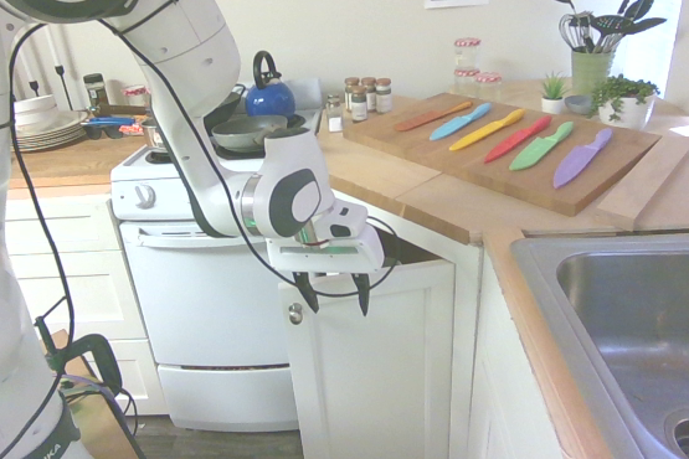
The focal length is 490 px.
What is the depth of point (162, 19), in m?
0.500
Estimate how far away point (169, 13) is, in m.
0.501
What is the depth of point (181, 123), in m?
0.601
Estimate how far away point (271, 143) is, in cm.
71.3
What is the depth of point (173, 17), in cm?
50.4
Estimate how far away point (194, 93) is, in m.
0.545
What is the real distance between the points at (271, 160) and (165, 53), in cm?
22.8
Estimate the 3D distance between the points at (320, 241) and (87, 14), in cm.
48.4
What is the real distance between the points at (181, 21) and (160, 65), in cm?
5.2
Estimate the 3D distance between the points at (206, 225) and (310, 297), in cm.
25.9
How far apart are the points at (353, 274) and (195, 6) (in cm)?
49.4
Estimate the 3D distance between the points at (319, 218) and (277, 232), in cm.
10.8
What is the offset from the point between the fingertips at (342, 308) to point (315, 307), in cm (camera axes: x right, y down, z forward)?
-4.7, -0.1, 0.3
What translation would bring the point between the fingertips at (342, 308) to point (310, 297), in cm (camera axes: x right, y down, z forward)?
-5.5, -2.1, -0.4
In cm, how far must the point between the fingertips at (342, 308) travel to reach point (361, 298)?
6.1
